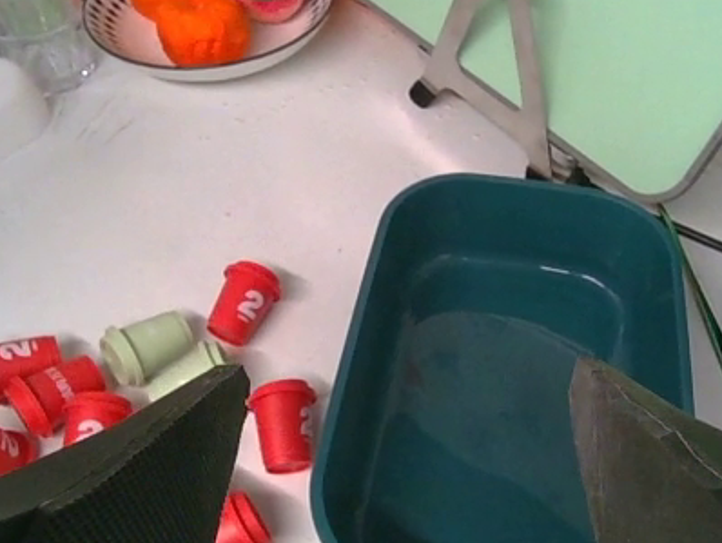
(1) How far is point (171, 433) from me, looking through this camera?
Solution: about 10.9 cm
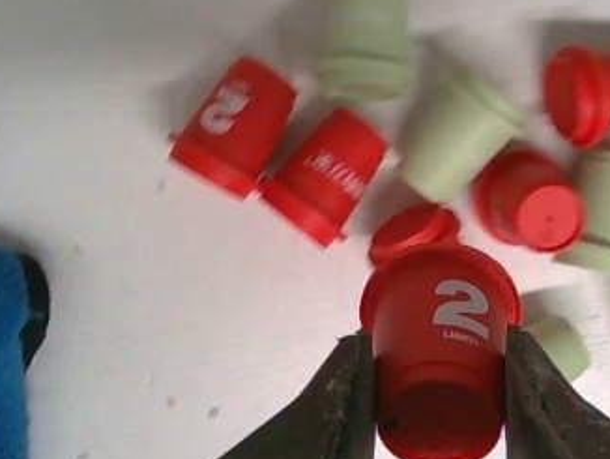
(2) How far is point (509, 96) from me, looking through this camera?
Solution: about 27.2 cm
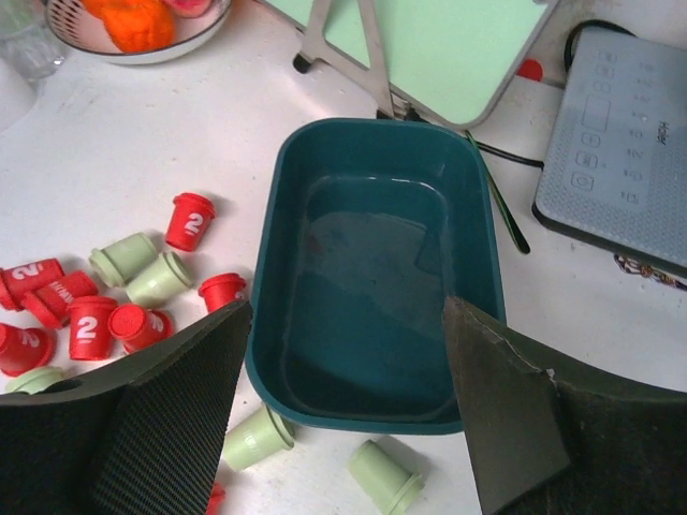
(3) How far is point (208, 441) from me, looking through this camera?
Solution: about 10.9 cm
